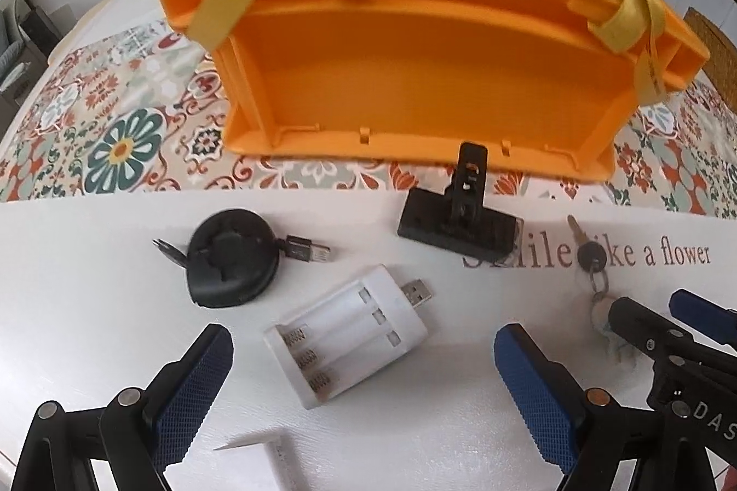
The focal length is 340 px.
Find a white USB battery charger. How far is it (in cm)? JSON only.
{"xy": [366, 325], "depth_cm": 17.5}
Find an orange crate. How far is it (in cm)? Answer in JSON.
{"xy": [475, 43], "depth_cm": 13.7}
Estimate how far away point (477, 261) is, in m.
0.194
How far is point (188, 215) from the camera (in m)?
0.207
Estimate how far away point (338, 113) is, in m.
0.197
